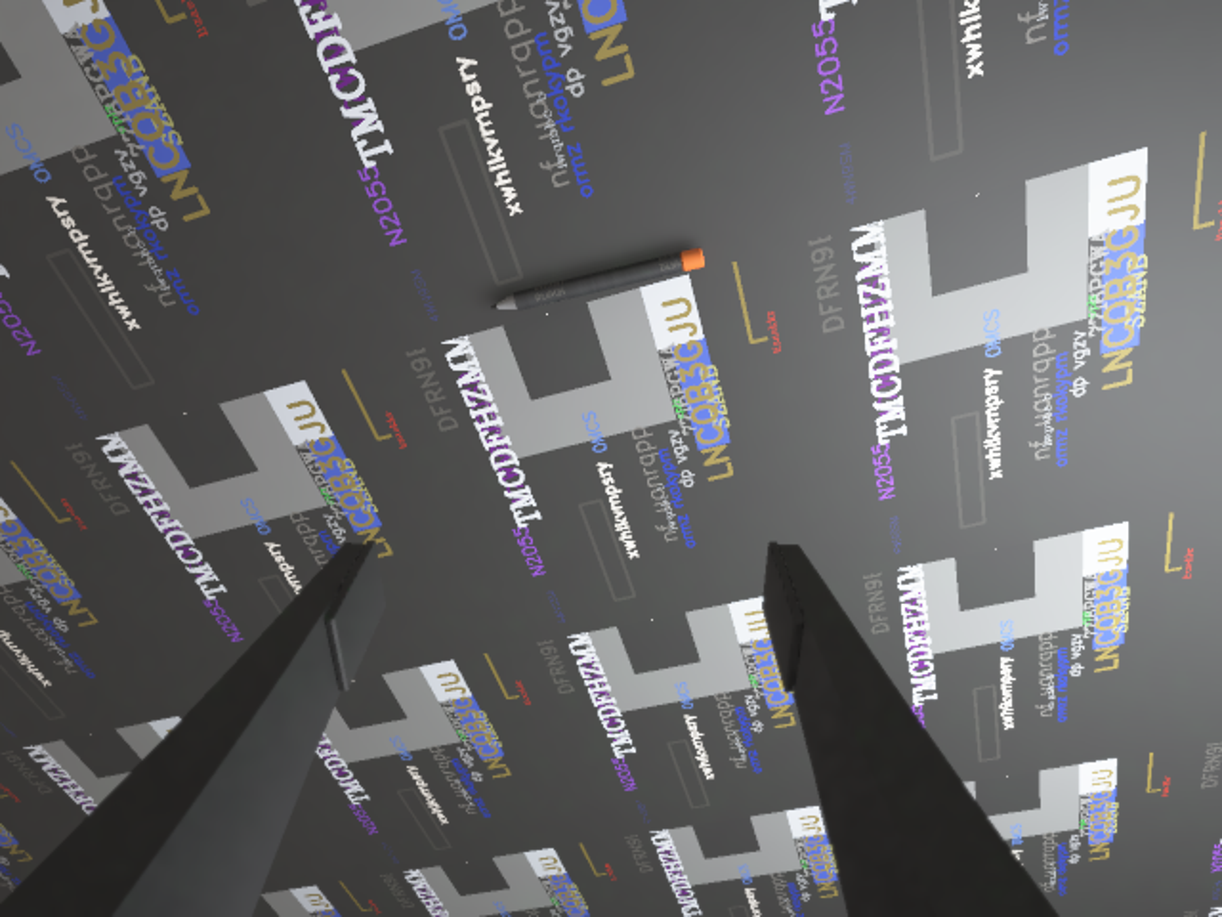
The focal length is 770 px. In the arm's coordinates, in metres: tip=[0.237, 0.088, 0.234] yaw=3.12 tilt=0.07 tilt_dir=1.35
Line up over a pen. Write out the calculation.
Pen: pixel (604, 279)
Spot straight below the gripper: (606, 258)
Gap right in the image ≈ -0.001 m
Gap up in the image ≈ -0.009 m
Image right, in the arm's axes = (cos(yaw), sin(yaw)) = (cos(3.12), sin(3.12)) = (-1.000, 0.022)
Image up, in the arm's axes = (-sin(yaw), cos(yaw)) = (-0.022, -1.000)
Move = gap right * image right + gap up * image up = -0.001 * (-1.000, 0.022) + (-0.009) * (-0.022, -1.000) = (0.001, 0.009) m
Goal = tip + move = (0.237, 0.088) + (0.001, 0.009) = (0.238, 0.097) m
Length of the move = sqrt(0.001^2 + 0.009^2) = 0.009 m
Lined up before moving (within 0.02 m)? 0.009 < 0.02, so yes
